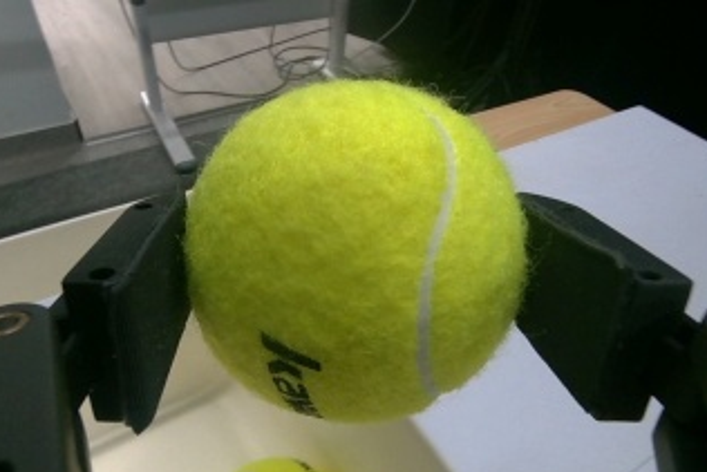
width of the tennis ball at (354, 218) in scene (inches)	2.6
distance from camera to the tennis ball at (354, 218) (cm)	7.9
